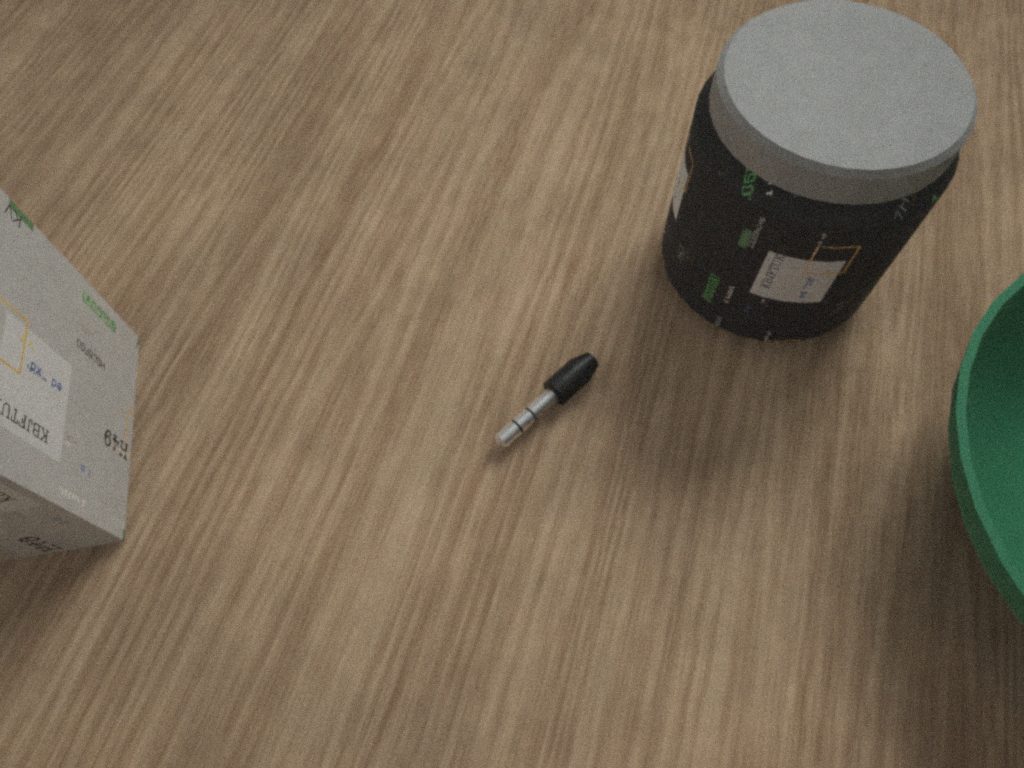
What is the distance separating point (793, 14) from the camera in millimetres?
249

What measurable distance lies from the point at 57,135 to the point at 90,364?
17.3cm

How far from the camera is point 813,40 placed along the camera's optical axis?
243 millimetres

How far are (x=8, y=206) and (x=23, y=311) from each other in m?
0.03

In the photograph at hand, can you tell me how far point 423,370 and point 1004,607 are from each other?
0.752ft

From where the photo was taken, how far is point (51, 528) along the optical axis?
0.811ft

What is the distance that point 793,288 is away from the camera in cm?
26.3

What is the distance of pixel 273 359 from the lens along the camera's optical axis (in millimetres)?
304

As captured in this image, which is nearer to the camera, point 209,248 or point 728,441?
point 728,441

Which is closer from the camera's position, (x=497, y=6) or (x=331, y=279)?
(x=331, y=279)

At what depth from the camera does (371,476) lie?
28.0cm

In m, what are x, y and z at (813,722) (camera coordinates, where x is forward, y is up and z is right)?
(0.237, -0.111, 0.099)

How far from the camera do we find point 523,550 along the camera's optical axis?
265mm

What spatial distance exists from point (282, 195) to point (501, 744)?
25.7 cm

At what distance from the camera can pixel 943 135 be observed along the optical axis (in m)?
0.22

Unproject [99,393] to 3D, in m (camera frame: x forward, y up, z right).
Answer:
(0.269, -0.004, -0.153)

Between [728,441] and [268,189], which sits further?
[268,189]
